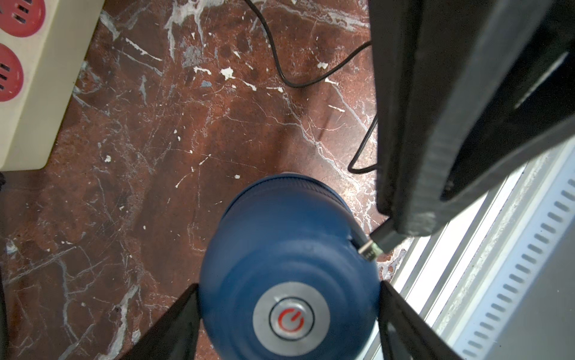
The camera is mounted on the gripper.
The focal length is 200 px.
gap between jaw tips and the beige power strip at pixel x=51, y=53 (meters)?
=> About 0.223 meters.
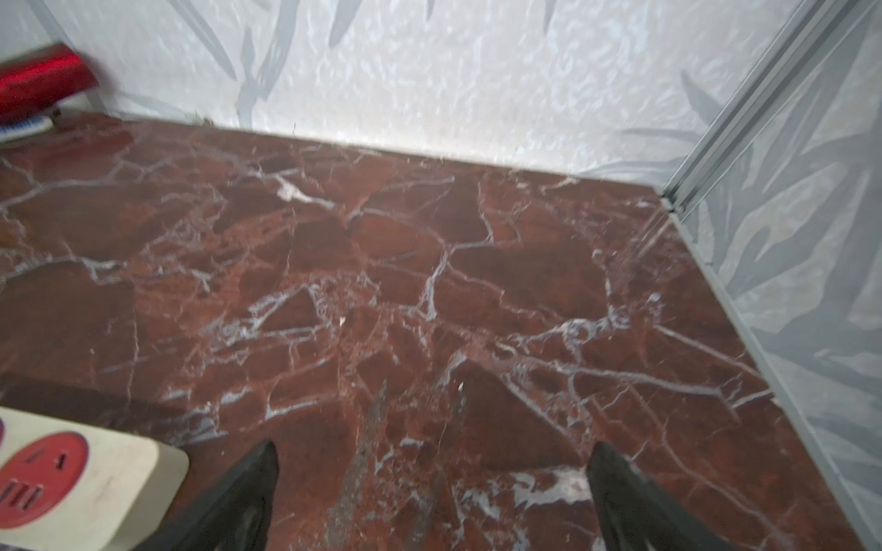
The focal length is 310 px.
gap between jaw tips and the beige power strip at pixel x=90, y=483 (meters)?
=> About 0.177 meters.
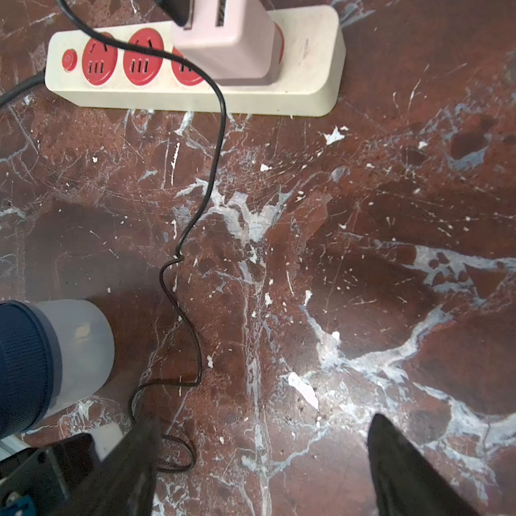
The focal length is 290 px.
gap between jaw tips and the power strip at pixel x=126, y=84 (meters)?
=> About 0.236 meters.
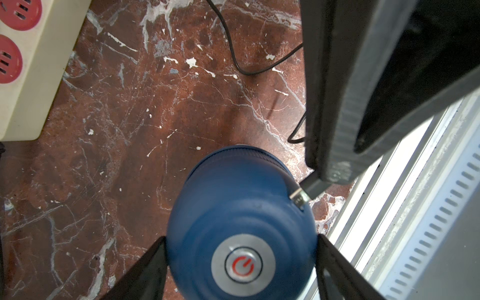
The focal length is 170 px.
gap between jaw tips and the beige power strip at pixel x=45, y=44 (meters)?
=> About 0.223 meters.
